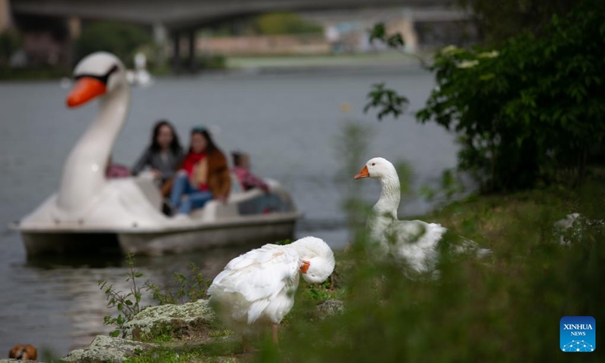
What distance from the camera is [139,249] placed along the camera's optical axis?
23.8m

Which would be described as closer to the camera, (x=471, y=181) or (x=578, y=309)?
(x=578, y=309)

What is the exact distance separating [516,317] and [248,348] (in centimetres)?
356

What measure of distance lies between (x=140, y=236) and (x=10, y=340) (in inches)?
277

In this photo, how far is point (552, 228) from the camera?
372 inches

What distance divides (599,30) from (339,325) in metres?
12.3

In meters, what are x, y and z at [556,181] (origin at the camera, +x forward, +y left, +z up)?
(20.58, -2.64, 0.00)

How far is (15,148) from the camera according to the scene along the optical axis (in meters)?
66.6

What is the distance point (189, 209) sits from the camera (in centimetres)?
2438

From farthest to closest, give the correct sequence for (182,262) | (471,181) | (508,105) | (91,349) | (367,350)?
1. (471,181)
2. (182,262)
3. (508,105)
4. (91,349)
5. (367,350)

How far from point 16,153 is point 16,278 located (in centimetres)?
3999

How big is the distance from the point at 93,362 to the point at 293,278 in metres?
1.17

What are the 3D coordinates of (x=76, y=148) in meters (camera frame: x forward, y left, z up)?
(24.34, 2.78, 0.40)

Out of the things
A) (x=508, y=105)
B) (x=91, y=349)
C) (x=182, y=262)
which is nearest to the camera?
(x=91, y=349)

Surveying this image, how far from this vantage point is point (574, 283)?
7.52m

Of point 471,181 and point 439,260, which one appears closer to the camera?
point 439,260

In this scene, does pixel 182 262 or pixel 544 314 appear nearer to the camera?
pixel 544 314

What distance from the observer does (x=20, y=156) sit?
5983 cm

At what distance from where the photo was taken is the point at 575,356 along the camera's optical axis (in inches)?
278

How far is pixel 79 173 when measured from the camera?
23554 millimetres

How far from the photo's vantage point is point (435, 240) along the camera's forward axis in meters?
10.5

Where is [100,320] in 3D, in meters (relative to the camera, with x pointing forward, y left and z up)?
(17.74, 1.81, -1.24)

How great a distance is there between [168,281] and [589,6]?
206 inches
